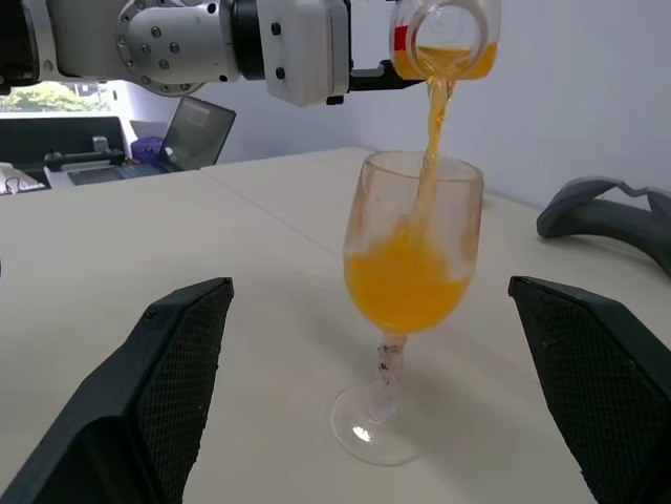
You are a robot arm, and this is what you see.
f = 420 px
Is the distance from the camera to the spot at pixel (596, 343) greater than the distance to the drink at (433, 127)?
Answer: no
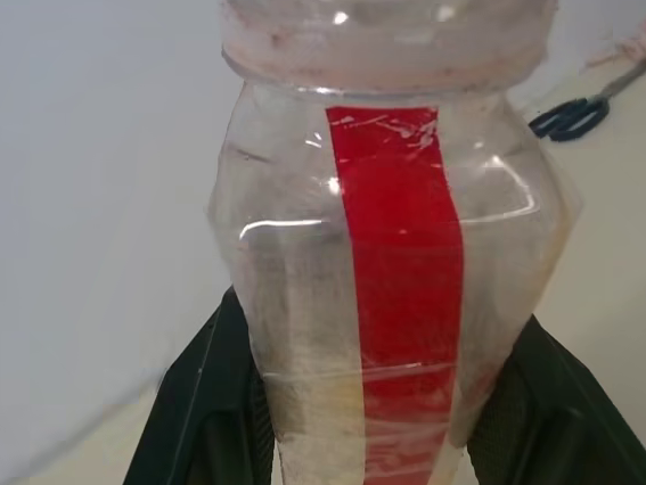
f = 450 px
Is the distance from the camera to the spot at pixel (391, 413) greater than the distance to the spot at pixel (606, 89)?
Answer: no
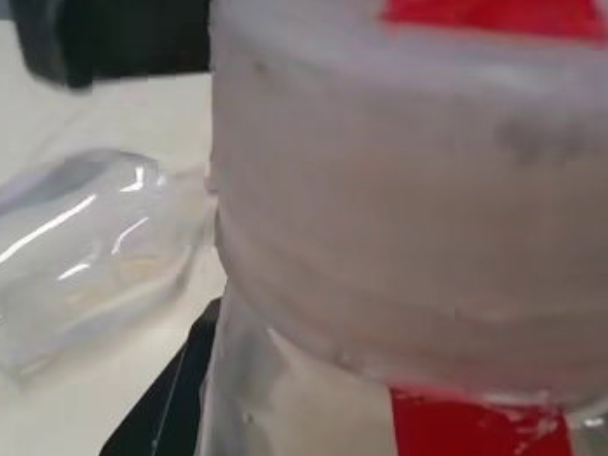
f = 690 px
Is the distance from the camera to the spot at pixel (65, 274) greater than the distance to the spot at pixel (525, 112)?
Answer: yes
